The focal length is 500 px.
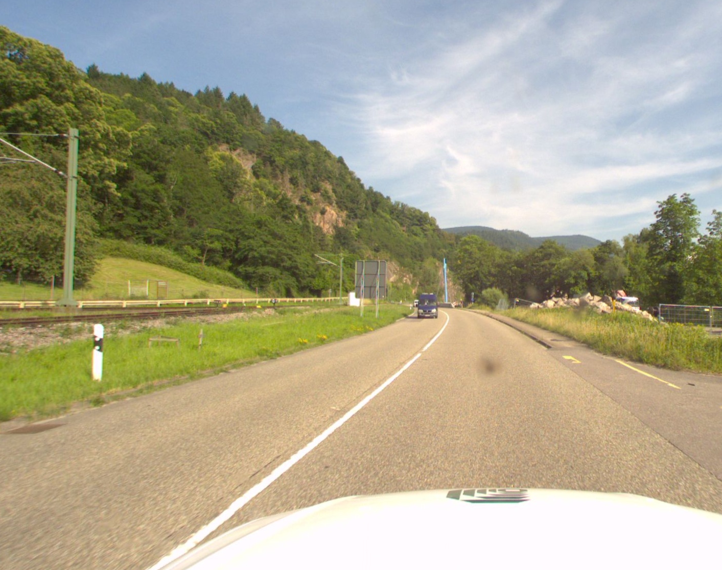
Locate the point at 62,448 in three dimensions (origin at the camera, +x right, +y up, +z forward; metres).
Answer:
(-3.20, -1.82, 6.46)

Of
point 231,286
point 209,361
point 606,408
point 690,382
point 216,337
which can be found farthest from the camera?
point 231,286

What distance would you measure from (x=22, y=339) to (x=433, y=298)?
1513 inches

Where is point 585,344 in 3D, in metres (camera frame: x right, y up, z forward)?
(7.57, -1.97, 15.44)

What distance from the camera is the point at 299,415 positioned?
7383mm

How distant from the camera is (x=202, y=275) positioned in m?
81.9

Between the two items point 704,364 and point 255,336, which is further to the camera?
point 255,336

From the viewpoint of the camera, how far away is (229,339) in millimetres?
18711

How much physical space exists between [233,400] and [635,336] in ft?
34.3

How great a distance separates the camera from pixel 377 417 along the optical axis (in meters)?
6.84

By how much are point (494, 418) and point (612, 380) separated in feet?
13.1

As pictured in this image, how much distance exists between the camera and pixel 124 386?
10.1 meters

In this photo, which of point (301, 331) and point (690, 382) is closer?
point (690, 382)

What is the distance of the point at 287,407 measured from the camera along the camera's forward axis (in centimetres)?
795

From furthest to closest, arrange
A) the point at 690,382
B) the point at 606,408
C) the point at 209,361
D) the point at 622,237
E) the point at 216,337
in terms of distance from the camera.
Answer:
the point at 622,237 → the point at 216,337 → the point at 209,361 → the point at 690,382 → the point at 606,408

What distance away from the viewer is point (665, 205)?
52.9 m

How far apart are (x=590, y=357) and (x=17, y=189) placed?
165 feet

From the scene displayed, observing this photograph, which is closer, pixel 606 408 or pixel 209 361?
pixel 606 408

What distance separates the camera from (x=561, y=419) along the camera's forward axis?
19.4 feet

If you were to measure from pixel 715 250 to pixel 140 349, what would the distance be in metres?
48.7

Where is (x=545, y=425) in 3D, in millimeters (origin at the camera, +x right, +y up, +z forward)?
(2283, -1731, 5748)

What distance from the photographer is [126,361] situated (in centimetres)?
1350

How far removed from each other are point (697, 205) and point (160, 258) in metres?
74.3
